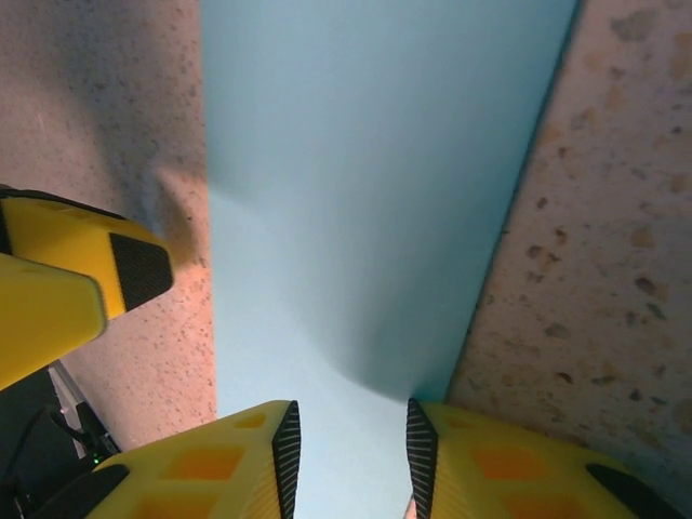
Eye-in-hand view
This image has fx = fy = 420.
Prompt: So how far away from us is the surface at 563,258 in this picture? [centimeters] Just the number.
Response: 6.4

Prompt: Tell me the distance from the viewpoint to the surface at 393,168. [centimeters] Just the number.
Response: 8.2

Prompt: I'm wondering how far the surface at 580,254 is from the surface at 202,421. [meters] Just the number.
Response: 0.195

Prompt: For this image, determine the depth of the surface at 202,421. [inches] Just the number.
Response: 8.1

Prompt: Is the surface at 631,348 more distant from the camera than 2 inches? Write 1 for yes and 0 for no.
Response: 1

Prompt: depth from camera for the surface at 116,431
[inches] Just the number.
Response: 15.6

